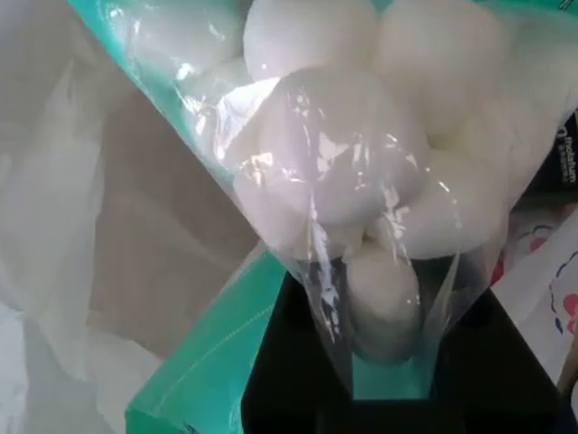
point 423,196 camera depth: 69 millimeters
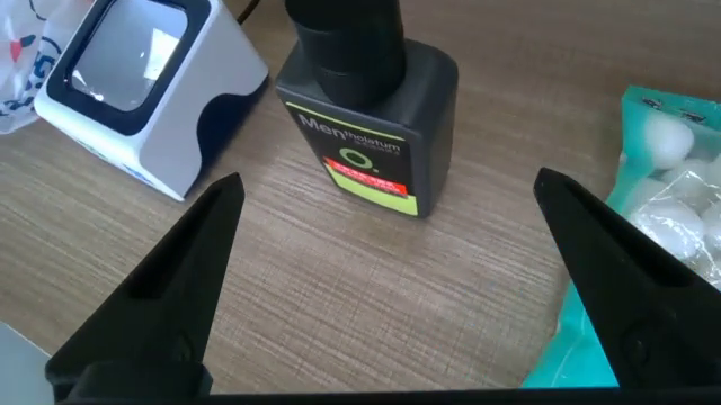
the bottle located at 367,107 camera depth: 125 millimeters
